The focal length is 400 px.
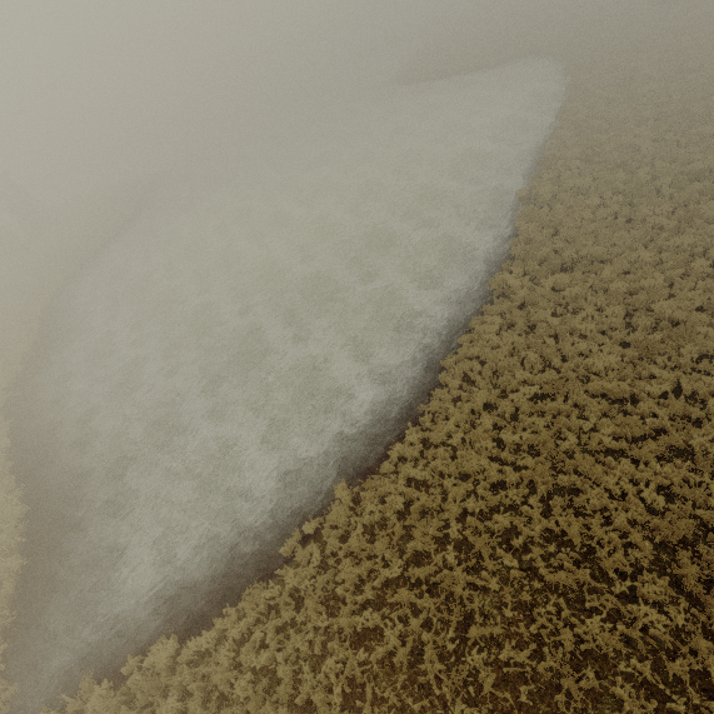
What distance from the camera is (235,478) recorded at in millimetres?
14475

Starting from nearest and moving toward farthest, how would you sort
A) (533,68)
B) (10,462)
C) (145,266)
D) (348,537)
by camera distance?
(348,537) < (10,462) < (145,266) < (533,68)

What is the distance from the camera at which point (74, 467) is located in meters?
17.2

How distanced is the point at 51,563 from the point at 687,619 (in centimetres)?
1858

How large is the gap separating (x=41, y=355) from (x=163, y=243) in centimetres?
1365

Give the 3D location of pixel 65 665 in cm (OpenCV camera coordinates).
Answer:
(-846, 895, 1137)

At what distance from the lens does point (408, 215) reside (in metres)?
24.8

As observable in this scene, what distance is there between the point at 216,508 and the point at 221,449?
8.16 feet

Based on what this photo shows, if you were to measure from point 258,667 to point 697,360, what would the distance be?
14797mm

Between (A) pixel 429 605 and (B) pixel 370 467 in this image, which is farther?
(B) pixel 370 467

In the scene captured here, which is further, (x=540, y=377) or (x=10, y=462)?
(x=10, y=462)

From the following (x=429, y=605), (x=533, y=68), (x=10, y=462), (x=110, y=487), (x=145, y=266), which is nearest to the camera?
(x=429, y=605)

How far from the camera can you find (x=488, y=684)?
8.29 meters

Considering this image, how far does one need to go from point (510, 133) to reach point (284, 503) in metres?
28.9

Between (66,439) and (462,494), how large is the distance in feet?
60.3

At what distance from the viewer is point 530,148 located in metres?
25.6
